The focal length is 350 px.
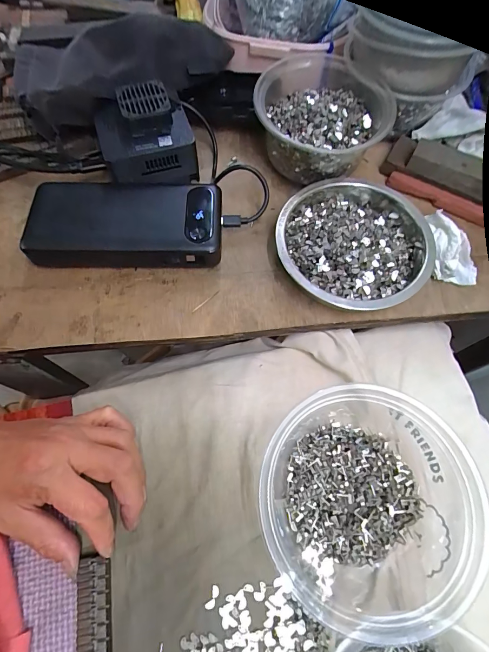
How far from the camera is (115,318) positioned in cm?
27.4

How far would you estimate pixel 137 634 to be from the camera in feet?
0.714

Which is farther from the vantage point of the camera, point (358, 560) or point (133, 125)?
point (133, 125)

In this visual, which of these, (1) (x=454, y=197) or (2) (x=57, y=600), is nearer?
(2) (x=57, y=600)

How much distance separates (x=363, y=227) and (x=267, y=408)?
16.4 centimetres

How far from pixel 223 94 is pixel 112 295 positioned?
239 millimetres

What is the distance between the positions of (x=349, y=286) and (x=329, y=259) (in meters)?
0.026

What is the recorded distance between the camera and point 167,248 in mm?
275

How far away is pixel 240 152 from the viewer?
345 millimetres

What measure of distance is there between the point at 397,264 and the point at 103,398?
261mm

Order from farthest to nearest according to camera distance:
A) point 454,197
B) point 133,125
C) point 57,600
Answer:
point 454,197, point 133,125, point 57,600

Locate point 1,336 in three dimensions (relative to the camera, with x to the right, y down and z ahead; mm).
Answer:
(-185, 8, 266)

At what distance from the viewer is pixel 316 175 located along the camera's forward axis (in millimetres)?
302

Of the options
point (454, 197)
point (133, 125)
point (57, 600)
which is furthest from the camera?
point (454, 197)

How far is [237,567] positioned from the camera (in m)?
0.233

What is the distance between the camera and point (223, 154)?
1.143 ft

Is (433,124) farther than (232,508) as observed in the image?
Yes

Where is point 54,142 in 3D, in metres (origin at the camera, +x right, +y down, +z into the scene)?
(-0.177, -0.171, 0.326)

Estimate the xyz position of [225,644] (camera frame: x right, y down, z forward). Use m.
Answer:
(-0.012, 0.198, 0.217)

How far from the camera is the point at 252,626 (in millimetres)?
221

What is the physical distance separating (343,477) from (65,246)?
0.270m

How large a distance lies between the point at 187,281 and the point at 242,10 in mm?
272

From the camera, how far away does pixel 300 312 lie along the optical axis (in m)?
0.281
